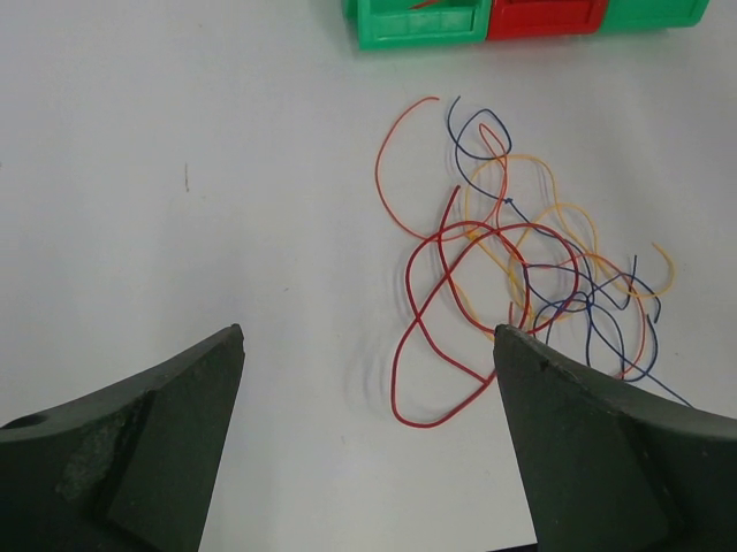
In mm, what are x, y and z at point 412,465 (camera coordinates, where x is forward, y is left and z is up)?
(352, -32, -146)

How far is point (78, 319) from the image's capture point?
1.091 feet

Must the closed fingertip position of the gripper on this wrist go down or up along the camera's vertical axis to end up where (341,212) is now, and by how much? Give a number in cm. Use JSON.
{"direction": "up", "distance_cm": 7.5}

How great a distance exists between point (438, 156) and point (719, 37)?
372 millimetres

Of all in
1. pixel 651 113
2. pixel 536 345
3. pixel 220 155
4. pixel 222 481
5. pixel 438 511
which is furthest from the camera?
pixel 651 113

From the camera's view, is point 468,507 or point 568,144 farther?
point 568,144

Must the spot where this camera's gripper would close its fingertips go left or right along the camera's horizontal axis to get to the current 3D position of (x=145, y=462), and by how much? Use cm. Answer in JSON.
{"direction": "left", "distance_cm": 4.1}

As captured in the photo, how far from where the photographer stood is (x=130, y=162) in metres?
0.362

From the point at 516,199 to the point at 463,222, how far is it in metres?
0.062

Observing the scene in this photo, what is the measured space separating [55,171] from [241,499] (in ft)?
0.956

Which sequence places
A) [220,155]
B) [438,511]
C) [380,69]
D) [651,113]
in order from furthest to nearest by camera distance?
[651,113]
[380,69]
[220,155]
[438,511]

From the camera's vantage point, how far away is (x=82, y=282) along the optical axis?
0.338 m

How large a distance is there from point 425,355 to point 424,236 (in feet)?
0.336

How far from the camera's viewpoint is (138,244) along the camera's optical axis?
350 mm

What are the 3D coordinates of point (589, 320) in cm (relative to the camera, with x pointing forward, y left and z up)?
(40.1, -19.4, -3.6)

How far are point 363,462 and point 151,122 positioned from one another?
0.326 m

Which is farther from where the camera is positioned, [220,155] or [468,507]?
[220,155]

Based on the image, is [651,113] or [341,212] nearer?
[341,212]

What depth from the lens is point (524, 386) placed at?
119 millimetres

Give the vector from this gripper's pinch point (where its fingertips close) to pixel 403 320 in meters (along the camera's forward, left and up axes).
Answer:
(0.224, -0.028, -0.016)

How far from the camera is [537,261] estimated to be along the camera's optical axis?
0.404m

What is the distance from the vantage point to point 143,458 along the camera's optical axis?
8.4 centimetres

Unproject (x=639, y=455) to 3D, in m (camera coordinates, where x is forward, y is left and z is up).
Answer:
(0.068, -0.041, -0.027)

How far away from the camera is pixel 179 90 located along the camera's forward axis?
0.381 meters

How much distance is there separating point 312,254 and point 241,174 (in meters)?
0.091

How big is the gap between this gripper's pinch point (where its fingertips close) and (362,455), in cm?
23.1

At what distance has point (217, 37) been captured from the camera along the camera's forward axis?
1.304 feet
